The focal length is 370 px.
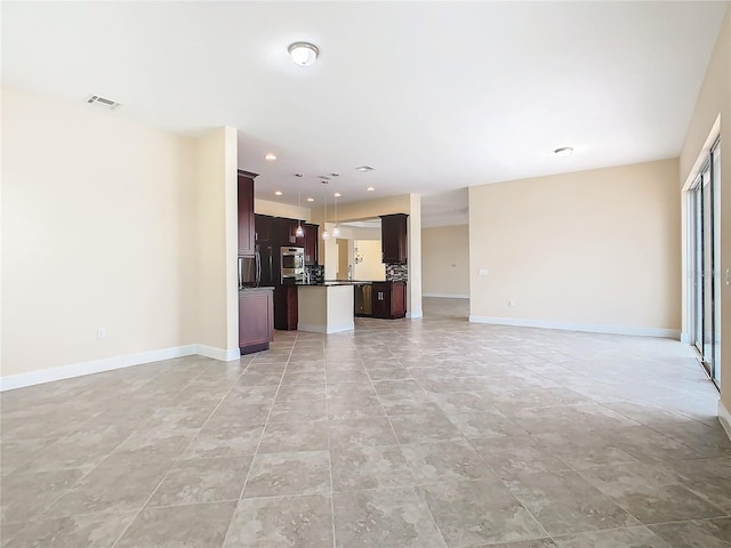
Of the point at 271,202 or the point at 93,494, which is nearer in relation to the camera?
the point at 93,494

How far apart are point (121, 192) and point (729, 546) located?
5.76 m

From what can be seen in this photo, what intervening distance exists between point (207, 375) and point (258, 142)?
319 cm

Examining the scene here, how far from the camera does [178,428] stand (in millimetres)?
2744

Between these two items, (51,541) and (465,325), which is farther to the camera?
(465,325)

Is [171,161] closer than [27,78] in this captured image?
No

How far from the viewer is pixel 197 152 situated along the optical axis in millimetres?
5133

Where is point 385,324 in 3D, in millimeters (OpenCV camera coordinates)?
(427, 1087, 7898)

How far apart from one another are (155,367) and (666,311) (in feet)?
25.6

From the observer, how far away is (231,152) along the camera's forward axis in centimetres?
474

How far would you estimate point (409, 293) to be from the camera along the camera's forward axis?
888 cm

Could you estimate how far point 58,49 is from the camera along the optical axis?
2986 millimetres

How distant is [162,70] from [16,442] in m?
3.13

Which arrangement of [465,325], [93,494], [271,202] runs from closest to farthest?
[93,494], [465,325], [271,202]

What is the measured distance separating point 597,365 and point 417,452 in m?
3.25

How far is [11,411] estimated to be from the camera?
3086mm

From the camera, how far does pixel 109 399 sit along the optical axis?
11.1 ft

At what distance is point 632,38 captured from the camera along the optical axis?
2910mm

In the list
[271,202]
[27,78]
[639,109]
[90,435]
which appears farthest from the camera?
[271,202]

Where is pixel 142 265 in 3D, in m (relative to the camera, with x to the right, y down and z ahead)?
(-2.82, -0.11, 4.66)

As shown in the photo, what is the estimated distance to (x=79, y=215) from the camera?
4125 mm

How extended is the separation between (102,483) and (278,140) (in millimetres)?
4361

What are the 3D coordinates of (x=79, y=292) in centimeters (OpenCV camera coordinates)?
(-319, 21, 412)
